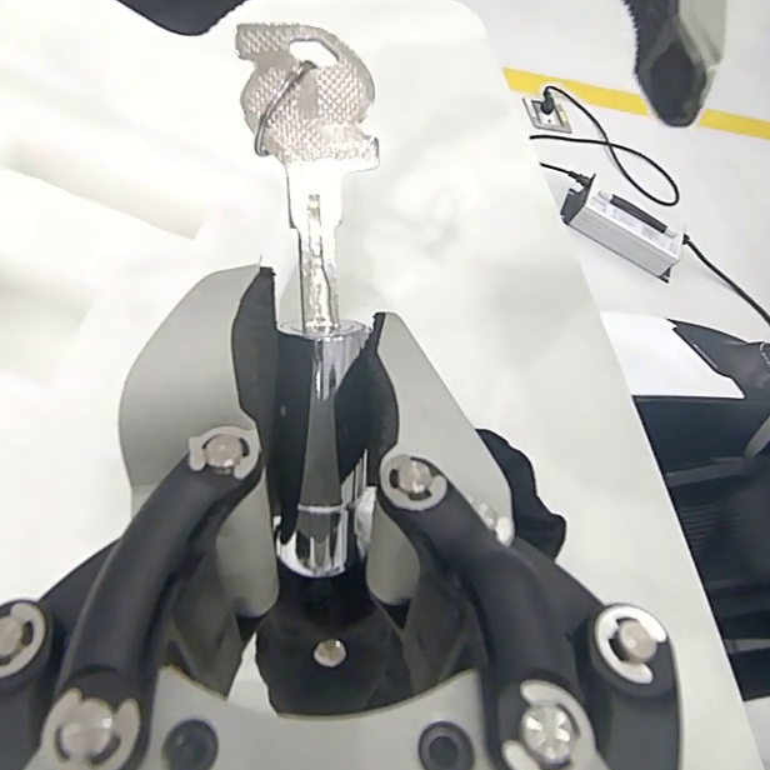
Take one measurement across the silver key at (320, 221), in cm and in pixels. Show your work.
Real span ≈ 6.4 cm
Edge pixels: (301, 25), (331, 330)
Apparent span = √((331 − 301)² + (330 − 25)²) = 306 px
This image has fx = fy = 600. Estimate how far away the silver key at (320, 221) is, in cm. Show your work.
Distance = focal length × real span ÷ apparent span = 600 × 6.4 ÷ 306 = 12.5 cm
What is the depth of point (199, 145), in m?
0.315
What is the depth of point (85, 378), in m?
0.235
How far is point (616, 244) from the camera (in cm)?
138.9
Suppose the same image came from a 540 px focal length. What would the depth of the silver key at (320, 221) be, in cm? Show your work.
Distance = focal length × real span ÷ apparent span = 540 × 6.4 ÷ 306 = 11.3 cm
